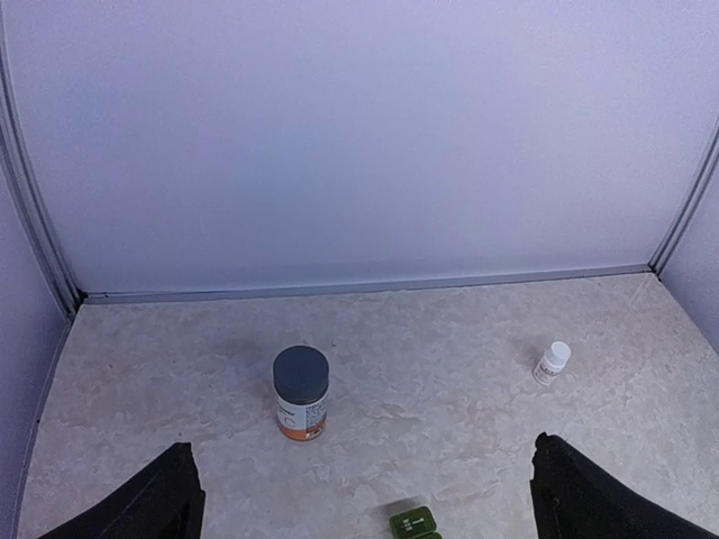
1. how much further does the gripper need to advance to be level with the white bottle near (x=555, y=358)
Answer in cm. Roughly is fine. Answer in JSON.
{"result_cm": 30}
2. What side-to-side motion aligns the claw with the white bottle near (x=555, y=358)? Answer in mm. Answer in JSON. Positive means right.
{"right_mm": 247}
